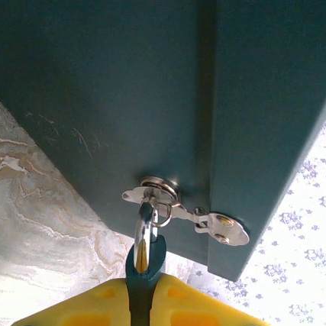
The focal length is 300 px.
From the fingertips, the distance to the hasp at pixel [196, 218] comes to 31 millimeters.
